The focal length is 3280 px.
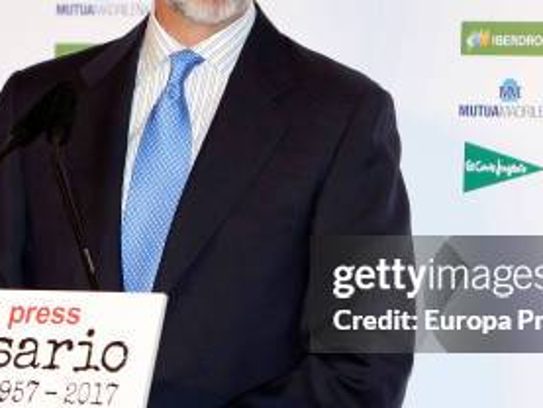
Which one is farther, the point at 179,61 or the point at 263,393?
the point at 179,61

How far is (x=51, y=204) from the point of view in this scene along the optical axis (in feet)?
23.1

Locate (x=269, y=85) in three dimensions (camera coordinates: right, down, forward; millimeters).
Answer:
(-4, -263, 7272)

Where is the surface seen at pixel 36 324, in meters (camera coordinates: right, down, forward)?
(-0.33, 0.17, 4.59)

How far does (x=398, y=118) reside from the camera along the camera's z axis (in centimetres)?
780

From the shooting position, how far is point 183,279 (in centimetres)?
685

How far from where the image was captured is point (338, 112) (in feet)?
24.0

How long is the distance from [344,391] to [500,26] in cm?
175

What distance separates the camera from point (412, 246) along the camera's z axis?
25.0 feet

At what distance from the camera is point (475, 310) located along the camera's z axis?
774 cm

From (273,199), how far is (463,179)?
3.11ft

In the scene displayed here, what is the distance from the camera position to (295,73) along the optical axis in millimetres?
7398

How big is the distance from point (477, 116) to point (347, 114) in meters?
0.55

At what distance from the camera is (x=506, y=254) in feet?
25.4

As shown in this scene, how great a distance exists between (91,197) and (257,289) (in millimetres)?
472

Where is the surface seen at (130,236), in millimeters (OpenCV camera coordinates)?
(-303, 70, 7044)

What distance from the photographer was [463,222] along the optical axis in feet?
25.5

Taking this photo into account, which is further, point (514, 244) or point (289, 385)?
point (514, 244)

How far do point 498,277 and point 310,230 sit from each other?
941 millimetres

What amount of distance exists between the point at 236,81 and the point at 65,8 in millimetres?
985
